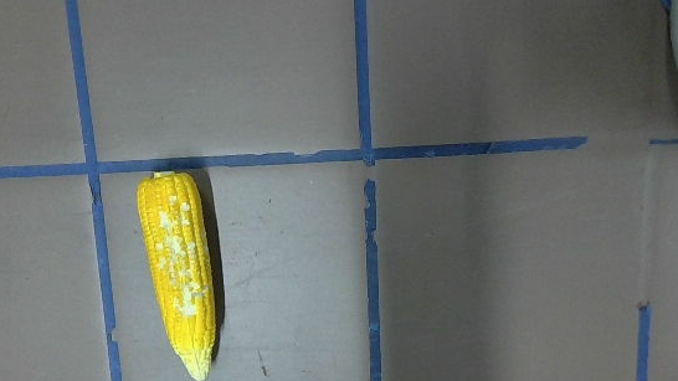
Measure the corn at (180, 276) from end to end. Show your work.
Actual size: about 18.0 cm
Endpoints: (163, 173), (198, 379)
Size in the image = sqrt((198 - 163)^2 + (379 - 173)^2) = 209 px
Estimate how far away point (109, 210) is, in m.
0.503
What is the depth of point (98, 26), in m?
0.474
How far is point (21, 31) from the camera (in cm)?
47.6
